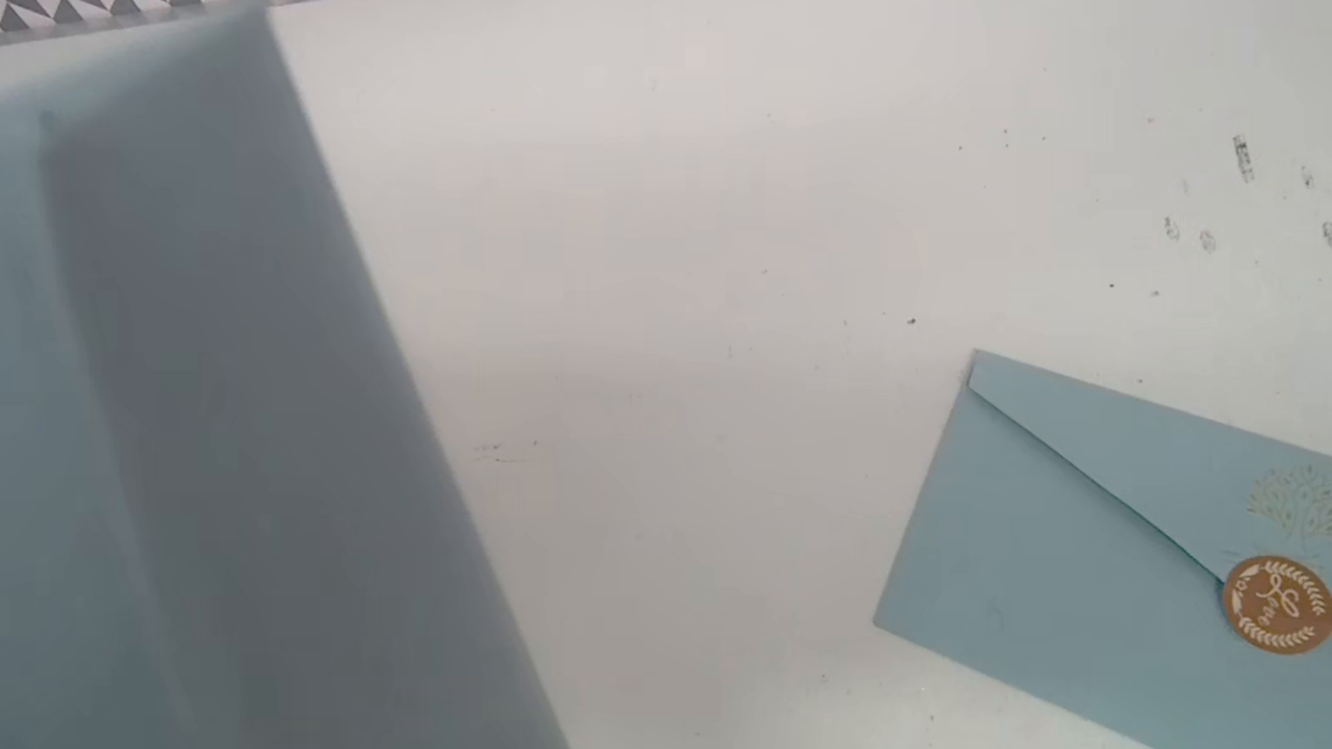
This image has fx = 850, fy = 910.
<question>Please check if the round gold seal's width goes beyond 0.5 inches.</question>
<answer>Yes.</answer>
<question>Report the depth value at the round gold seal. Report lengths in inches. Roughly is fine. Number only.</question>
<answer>11</answer>
